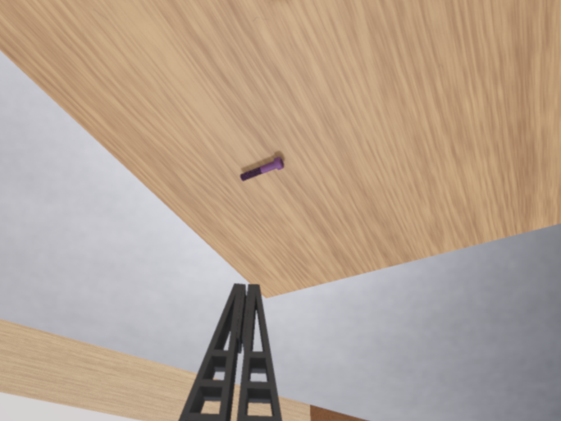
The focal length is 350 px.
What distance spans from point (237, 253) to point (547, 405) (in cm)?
56.6

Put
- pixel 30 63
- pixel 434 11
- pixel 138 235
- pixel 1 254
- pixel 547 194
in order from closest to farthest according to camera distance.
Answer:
1. pixel 434 11
2. pixel 30 63
3. pixel 547 194
4. pixel 138 235
5. pixel 1 254

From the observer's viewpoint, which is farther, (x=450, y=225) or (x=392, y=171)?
(x=450, y=225)

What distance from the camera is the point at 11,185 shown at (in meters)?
0.24

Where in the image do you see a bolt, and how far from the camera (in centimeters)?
[263,169], 20.9 centimeters

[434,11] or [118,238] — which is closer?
[434,11]

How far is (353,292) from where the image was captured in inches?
12.51

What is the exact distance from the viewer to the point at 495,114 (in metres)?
0.18

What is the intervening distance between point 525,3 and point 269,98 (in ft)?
0.39

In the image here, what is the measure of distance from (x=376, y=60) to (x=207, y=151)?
0.11 metres

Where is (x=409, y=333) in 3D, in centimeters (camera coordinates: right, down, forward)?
(13.9, 13.2, 37.2)

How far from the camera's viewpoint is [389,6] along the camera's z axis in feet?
0.49

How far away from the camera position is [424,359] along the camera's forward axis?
16.45 inches

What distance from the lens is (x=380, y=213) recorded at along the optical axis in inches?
9.48

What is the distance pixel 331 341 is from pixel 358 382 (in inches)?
5.37

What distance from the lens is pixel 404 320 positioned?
1.153ft

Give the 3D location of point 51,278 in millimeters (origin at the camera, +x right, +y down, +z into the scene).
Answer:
(-214, 63, 320)

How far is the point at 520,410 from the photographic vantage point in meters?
0.55
